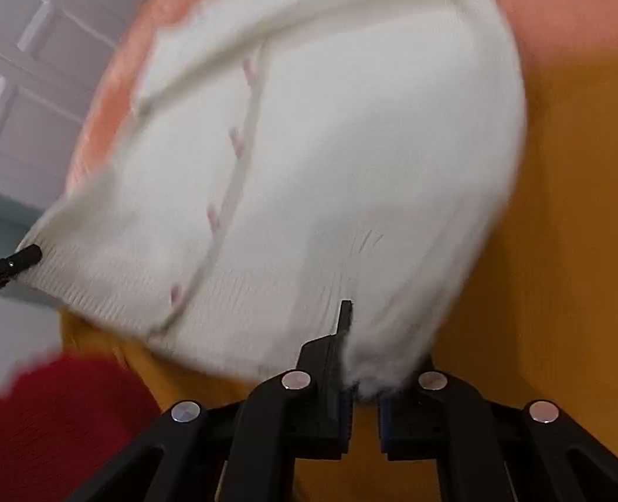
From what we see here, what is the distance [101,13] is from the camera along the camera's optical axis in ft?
3.93

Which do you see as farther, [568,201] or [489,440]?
[568,201]

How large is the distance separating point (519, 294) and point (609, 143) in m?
0.11

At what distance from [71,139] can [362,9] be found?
4.517ft

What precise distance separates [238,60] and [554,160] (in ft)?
1.16

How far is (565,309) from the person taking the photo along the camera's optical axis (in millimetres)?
161

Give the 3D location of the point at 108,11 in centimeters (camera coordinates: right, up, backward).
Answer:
(-99.5, 105.7, -122.6)

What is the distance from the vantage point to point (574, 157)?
0.17 metres

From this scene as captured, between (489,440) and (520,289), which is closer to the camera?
(489,440)

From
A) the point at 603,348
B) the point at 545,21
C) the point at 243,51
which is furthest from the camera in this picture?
the point at 243,51

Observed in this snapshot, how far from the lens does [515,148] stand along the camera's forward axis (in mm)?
192

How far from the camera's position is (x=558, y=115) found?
0.18 m

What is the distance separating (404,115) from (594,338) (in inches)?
7.60

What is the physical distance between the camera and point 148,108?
0.47 metres

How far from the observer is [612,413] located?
13.1 cm

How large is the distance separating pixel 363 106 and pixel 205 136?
184 mm

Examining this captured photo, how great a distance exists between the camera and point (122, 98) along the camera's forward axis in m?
0.61

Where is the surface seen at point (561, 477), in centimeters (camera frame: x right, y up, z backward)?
(4.5, -4.5, -4.6)

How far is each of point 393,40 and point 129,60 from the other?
2.231 feet

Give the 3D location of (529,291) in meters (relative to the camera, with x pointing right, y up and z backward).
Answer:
(0.121, -0.025, -0.174)

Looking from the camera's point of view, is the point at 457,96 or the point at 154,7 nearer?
the point at 457,96

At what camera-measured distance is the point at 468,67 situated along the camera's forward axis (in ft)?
0.73

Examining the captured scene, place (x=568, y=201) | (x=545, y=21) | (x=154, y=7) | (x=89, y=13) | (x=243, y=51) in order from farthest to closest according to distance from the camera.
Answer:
(x=89, y=13) > (x=154, y=7) > (x=243, y=51) > (x=545, y=21) > (x=568, y=201)
